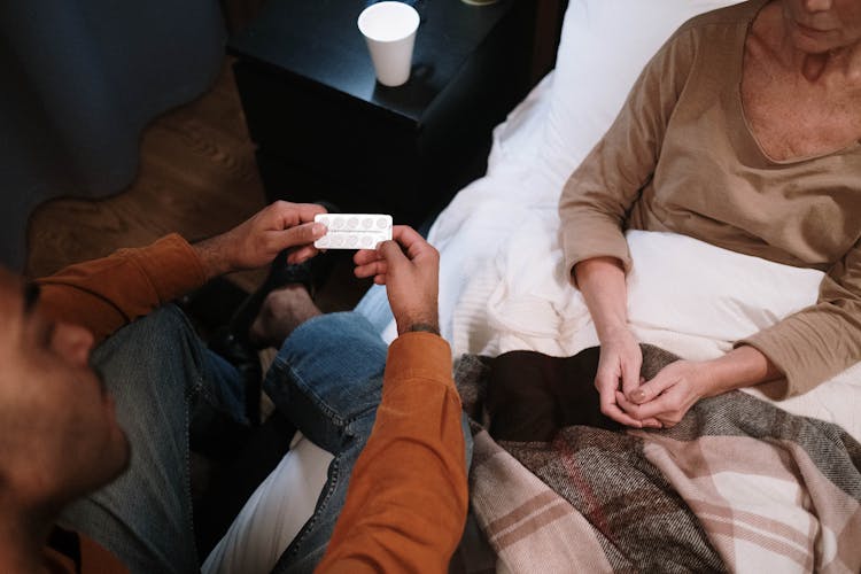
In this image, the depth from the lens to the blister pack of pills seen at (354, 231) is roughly 118 centimetres.
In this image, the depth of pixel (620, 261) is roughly 123 centimetres.
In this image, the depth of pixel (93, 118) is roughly 176 centimetres.
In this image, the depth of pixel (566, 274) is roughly 126 centimetres.
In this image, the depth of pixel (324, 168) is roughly 162 centimetres.
